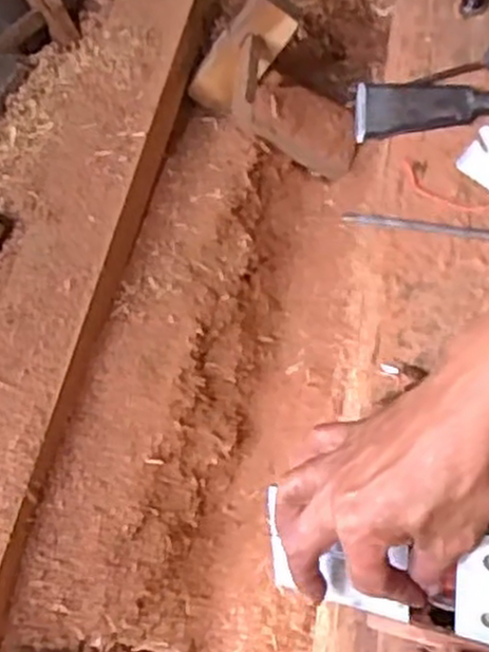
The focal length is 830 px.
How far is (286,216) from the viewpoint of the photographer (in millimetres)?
929

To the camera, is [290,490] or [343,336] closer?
[290,490]

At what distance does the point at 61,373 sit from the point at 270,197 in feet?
1.04

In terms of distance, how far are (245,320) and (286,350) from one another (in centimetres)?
5.2

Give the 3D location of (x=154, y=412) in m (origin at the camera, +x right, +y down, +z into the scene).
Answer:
(-0.084, 0.081, 0.763)

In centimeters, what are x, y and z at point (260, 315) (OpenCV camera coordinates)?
(1.6, -1.0, 86.3)

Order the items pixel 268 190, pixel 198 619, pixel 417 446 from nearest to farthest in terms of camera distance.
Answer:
pixel 417 446
pixel 198 619
pixel 268 190

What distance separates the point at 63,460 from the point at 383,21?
67.2 centimetres

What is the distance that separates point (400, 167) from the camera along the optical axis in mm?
703

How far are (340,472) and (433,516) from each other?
0.06m

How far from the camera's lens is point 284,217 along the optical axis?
926 millimetres

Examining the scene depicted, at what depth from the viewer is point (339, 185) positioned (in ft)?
3.12

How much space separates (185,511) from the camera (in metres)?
0.76

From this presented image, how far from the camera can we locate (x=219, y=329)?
82.2cm

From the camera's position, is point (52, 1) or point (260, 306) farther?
point (52, 1)

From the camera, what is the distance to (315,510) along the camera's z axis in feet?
1.50

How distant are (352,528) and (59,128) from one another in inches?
24.88

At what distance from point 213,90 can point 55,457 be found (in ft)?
1.45

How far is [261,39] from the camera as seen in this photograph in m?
0.88

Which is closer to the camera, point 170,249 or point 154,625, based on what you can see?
point 154,625

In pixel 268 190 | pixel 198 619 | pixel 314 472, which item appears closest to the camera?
pixel 314 472

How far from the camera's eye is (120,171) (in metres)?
0.84

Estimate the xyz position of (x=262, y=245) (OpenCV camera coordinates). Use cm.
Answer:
(1.9, -8.4, 89.4)
